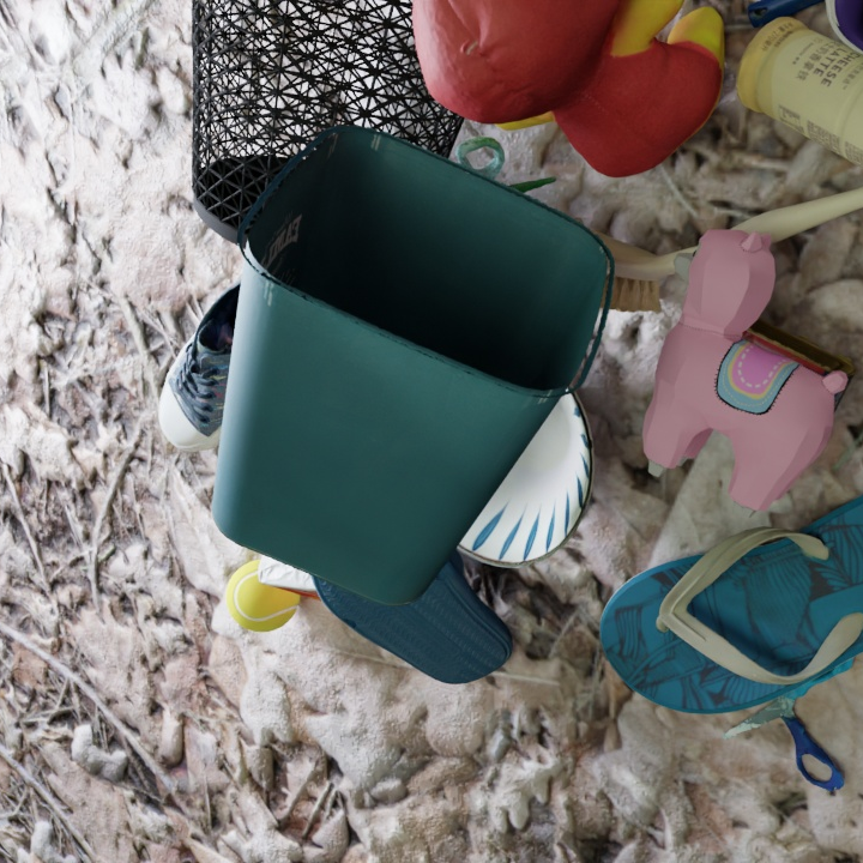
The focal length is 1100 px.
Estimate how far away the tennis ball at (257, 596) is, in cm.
99.2
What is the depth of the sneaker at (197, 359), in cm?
94.0
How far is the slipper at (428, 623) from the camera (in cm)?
86.0
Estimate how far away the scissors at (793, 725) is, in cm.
78.6
